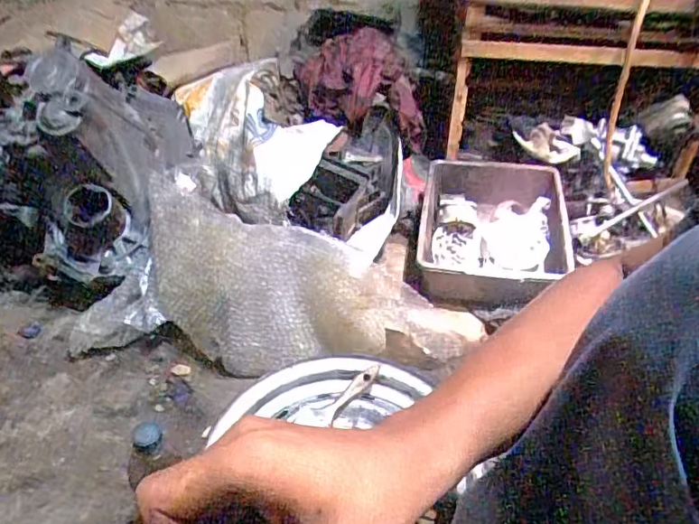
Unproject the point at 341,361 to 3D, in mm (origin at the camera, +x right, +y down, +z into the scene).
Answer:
(-12, 150, 784)

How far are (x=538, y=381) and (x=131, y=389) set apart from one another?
799 millimetres

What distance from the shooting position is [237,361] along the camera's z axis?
0.923m

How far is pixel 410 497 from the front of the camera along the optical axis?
242mm

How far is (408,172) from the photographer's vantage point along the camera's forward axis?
1409 millimetres

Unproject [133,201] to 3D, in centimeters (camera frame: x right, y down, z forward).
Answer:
(-41.2, -11.5, 99.6)

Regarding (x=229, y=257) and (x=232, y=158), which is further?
(x=232, y=158)

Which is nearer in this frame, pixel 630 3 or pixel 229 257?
pixel 229 257

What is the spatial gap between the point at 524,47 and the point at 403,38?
27.2 cm

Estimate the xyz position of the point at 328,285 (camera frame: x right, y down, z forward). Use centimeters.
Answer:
(-3.6, 4.0, 87.8)

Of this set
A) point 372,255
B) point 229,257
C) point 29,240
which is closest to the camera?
point 229,257

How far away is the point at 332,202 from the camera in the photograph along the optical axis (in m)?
1.095

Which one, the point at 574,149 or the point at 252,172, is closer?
the point at 252,172

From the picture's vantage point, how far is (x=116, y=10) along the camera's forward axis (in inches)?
48.94

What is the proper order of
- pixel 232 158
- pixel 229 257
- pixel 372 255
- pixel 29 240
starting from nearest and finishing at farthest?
pixel 229 257 < pixel 29 240 < pixel 232 158 < pixel 372 255

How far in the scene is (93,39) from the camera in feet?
4.373

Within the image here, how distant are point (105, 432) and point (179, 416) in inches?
4.56

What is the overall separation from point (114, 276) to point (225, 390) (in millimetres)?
317

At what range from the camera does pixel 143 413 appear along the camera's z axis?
34.71 inches

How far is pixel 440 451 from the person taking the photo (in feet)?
0.855

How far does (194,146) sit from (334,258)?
54.7cm

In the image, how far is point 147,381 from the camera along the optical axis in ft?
3.038

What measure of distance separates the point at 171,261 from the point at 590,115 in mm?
1053
